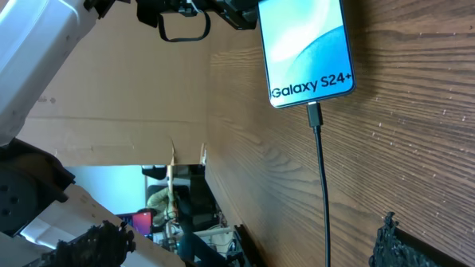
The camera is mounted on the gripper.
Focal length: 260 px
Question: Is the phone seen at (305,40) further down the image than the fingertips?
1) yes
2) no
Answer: 2

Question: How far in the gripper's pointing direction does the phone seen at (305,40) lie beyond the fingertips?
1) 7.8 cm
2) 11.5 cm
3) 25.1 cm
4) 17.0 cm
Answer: 4

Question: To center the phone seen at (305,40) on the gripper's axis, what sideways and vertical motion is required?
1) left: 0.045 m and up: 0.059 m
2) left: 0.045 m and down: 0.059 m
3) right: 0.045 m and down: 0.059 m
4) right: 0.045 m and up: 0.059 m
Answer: 4

